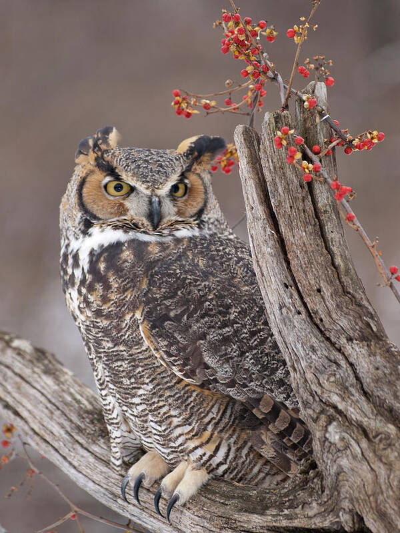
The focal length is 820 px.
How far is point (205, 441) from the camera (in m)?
0.831
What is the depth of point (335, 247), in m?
0.734
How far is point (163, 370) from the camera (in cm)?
82.5
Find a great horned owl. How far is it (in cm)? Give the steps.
Position in the image: (175, 321)
Edges: (108, 126), (228, 478)
Size in pixels = √((228 - 108)² + (478 - 126)²) = 372 px
Physical size ≈ 38.0 cm
Distance from the camera = focal length · physical size / size in pixels = 820 · 38.0 / 372 = 83.8 cm
